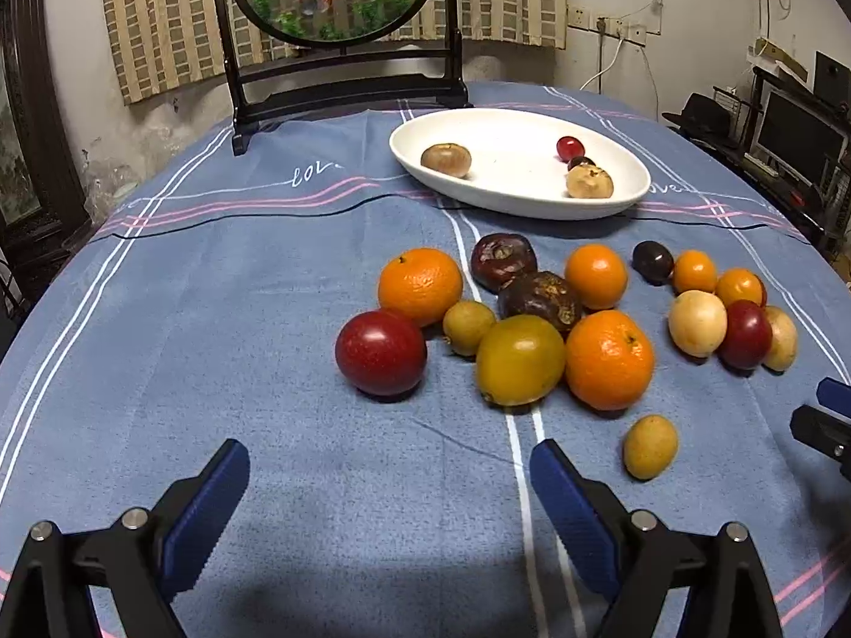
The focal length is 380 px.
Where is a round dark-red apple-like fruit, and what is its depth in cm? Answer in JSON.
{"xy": [379, 351], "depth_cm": 15.3}
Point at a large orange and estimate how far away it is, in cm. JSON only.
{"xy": [609, 354], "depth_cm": 13.7}
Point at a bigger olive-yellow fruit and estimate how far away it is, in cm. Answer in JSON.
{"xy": [521, 354], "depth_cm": 14.6}
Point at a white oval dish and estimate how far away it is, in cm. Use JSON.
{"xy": [518, 172], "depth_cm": 32.2}
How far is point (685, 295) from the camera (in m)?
0.16
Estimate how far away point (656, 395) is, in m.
0.16
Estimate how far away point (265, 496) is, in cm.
14.2
